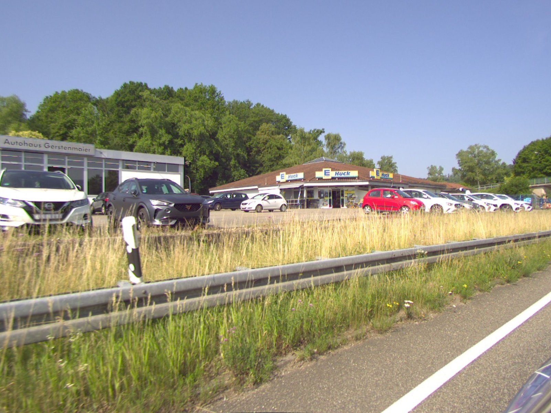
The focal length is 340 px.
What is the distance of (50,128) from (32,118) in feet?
14.4

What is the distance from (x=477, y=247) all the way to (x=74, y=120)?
86912mm

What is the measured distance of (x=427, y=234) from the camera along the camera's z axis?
7454 millimetres

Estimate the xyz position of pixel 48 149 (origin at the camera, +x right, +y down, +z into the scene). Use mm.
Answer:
(-15516, -3739, 23109)

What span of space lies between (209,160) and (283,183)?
37502 millimetres

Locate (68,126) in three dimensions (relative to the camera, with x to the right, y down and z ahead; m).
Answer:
(-46.00, -17.15, 75.17)

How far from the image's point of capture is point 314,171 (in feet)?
147

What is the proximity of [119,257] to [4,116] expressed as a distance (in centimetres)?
7875

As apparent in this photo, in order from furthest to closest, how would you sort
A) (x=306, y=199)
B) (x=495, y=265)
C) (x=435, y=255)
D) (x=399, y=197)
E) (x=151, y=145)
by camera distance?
(x=151, y=145) → (x=306, y=199) → (x=399, y=197) → (x=495, y=265) → (x=435, y=255)

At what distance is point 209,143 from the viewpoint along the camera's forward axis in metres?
77.2

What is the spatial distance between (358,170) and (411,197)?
1139 inches

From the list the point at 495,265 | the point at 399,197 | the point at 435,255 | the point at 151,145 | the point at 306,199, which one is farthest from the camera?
the point at 151,145

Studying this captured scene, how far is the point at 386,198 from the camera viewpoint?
19389 mm

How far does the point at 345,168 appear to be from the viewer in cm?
4627

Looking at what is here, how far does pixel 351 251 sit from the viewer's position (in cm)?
621

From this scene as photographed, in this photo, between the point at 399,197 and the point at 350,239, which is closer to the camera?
the point at 350,239

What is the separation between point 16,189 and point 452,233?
10036 mm

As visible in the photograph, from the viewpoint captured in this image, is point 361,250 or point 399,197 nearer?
point 361,250

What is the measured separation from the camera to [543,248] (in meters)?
9.01

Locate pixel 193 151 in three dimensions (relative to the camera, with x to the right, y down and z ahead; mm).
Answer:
(-18760, -12213, 77971)

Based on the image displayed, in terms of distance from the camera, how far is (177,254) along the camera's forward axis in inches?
230

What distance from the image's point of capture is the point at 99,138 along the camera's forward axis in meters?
66.5

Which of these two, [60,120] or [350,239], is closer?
[350,239]
